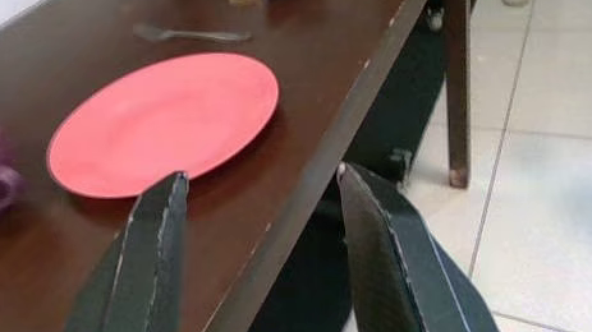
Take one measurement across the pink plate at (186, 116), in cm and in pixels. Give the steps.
True span ≈ 19.8 cm
Opposite edges: (49, 158), (278, 89)
Span in the image = √((278 - 49)² + (158 - 89)²) = 239 px
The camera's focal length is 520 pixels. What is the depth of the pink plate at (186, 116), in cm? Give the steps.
Depth = focal length × true span / span in the image = 520 × 19.8 / 239 = 43.1 cm
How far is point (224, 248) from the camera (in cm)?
31.6
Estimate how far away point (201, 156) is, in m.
0.398
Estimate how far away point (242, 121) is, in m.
0.418
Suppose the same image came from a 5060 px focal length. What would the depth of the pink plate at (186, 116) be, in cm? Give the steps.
Depth = focal length × true span / span in the image = 5060 × 19.8 / 239 = 419.2 cm
